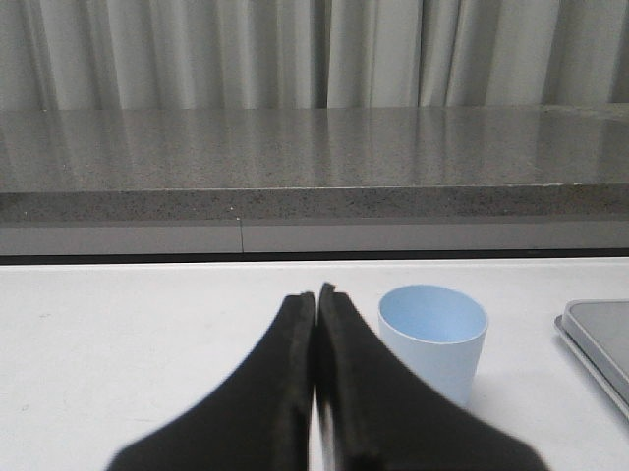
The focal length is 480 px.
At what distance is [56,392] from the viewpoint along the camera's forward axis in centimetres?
38.6

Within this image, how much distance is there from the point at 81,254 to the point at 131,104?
2.118 feet

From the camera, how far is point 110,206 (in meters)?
0.57

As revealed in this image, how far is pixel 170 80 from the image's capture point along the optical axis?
1.15 meters

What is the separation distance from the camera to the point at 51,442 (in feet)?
1.11

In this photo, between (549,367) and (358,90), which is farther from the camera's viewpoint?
(358,90)

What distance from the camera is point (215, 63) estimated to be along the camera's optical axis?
114.9 cm

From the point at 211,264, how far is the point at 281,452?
0.54 meters

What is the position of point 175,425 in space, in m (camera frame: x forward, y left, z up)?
(0.065, 0.019, -0.029)

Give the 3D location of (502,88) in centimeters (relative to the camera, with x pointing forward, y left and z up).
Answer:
(117.5, -45.4, 30.3)

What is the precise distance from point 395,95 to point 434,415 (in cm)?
113.1

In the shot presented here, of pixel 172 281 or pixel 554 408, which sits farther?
pixel 172 281

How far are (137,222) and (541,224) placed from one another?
1.596ft

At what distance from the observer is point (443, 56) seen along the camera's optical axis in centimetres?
111.1

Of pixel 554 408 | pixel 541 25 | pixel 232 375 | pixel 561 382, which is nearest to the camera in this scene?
pixel 232 375

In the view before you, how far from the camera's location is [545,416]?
35.6 cm

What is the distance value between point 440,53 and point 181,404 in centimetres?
97.7

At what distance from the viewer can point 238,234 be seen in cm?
58.7

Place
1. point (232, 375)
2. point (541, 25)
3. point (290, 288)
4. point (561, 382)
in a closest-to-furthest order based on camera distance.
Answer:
1. point (232, 375)
2. point (561, 382)
3. point (290, 288)
4. point (541, 25)

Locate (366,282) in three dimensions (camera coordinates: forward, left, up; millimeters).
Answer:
(542, -57, -77)

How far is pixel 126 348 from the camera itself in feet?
1.43

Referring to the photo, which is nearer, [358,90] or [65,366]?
[65,366]

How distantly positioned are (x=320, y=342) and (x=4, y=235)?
0.61 m
